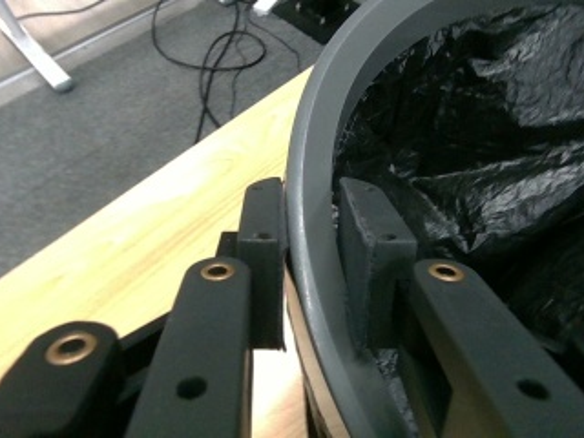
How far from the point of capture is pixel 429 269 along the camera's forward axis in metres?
0.077

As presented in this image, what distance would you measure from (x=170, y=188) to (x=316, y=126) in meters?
0.350

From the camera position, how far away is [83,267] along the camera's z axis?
0.382 meters

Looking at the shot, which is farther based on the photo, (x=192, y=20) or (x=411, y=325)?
(x=192, y=20)

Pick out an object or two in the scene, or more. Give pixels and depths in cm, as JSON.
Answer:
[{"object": "bag", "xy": [537, 137], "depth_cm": 18.9}]

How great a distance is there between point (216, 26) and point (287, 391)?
1.601 metres

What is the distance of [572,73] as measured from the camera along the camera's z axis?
18.0 centimetres

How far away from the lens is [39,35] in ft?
5.063

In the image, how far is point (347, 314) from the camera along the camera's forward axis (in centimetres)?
8.9

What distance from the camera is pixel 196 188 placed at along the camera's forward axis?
0.432 meters

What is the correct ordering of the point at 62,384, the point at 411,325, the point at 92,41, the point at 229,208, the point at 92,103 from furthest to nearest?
1. the point at 92,41
2. the point at 92,103
3. the point at 229,208
4. the point at 411,325
5. the point at 62,384

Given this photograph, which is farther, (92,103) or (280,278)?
(92,103)

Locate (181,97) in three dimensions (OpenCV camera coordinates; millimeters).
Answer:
(-389, -428, 1385)

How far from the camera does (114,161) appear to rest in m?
1.233

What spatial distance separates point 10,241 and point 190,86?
0.762 m

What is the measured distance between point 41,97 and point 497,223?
1.593 meters

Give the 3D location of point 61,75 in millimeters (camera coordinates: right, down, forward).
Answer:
(-820, -509, 1382)

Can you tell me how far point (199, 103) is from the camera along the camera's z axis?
4.507 feet
